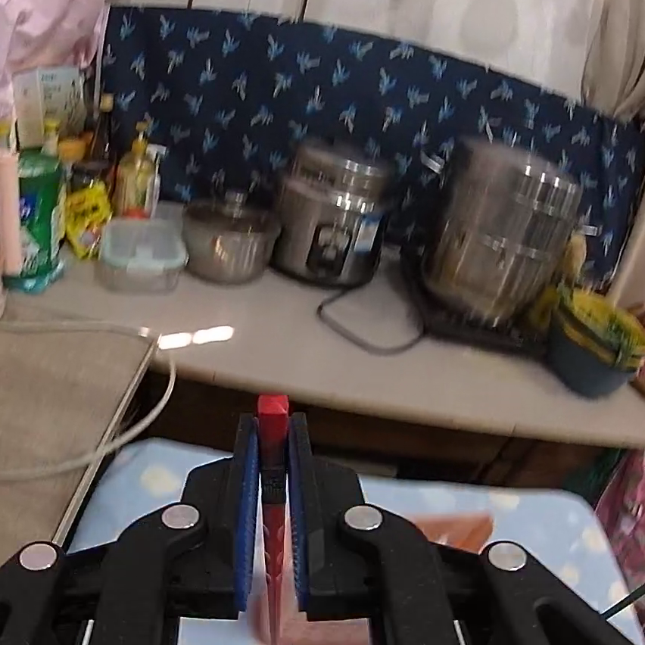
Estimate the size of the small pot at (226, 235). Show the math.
Actual size: about 16.8 cm
Opposite edges: (231, 193), (231, 284)
Apparent size = 284 - 193 = 91 px
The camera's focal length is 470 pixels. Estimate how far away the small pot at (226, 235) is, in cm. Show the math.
Depth = focal length * actual size / apparent size = 470 * 16.8 / 91 = 86.8 cm
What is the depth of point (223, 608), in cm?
6.6
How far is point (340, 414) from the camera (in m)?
0.782
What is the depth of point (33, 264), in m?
0.677
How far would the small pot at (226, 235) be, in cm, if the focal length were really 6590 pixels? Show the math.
Depth = focal length * actual size / apparent size = 6590 * 16.8 / 91 = 1216.6 cm
